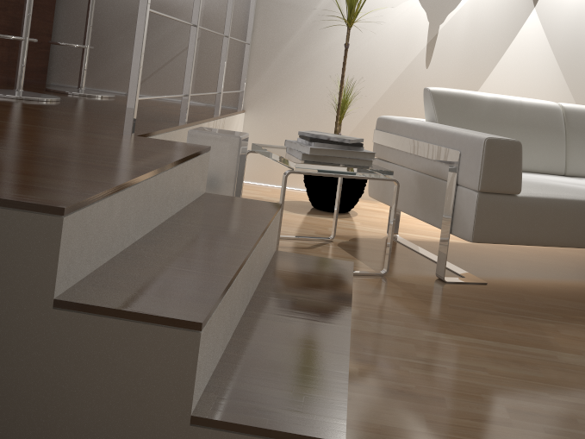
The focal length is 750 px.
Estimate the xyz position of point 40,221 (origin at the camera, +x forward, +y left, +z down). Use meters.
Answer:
(1.26, 0.41, 0.00)

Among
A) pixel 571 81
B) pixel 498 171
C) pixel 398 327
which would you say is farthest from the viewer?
pixel 571 81

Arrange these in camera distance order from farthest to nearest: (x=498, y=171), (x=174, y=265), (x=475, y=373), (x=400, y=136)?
(x=400, y=136) → (x=498, y=171) → (x=475, y=373) → (x=174, y=265)

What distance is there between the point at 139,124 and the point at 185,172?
2.68 feet

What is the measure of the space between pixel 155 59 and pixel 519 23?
2264 mm

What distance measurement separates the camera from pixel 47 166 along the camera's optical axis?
1625mm

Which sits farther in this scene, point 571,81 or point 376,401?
point 571,81

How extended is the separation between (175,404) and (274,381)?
23 cm

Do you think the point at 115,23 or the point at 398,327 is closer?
the point at 398,327

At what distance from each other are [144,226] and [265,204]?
2.18 feet

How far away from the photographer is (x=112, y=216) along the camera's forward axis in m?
1.51

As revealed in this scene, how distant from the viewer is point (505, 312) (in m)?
2.68

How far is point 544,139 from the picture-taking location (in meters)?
3.56

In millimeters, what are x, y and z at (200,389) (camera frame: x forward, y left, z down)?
(1345, 156, 281)

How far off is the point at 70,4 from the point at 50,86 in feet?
1.88

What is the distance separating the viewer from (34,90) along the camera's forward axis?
13.1 feet

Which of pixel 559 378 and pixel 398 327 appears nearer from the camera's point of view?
pixel 559 378

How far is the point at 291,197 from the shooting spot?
14.5 feet

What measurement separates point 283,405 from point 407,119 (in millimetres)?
2162

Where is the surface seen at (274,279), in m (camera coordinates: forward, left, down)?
(2.14, 0.05, 0.16)

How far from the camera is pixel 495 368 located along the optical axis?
2133mm

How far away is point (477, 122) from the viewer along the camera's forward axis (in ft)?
11.3

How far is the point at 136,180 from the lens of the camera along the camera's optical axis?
1640 mm
